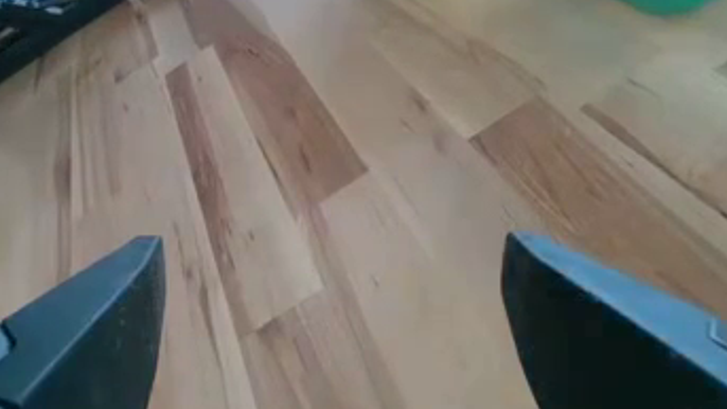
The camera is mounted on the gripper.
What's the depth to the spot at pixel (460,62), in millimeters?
362 millimeters

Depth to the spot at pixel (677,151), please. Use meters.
0.271 meters

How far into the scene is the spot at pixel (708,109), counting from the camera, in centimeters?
27.8 centimeters

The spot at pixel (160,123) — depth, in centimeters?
46.1 centimeters

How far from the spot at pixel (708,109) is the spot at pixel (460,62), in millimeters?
123 millimeters

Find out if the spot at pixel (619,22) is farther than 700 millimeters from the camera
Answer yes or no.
no

